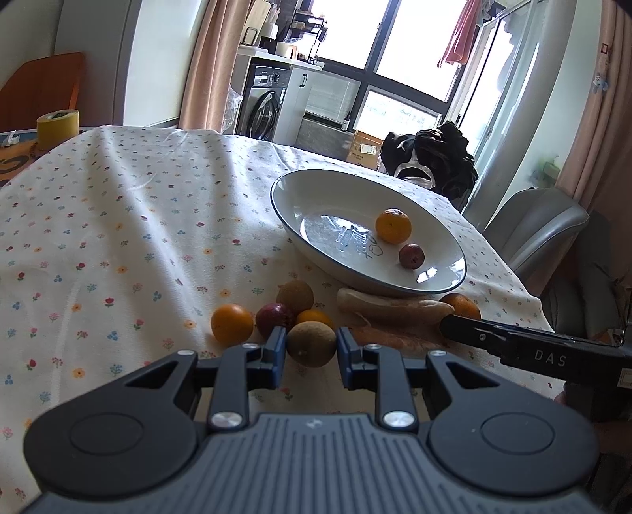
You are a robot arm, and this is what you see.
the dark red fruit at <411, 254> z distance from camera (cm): 28.4
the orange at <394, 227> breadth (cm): 4.1
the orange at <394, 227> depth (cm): 30.7
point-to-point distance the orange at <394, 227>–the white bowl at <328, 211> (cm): 7.6
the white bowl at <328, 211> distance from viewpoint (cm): 32.8
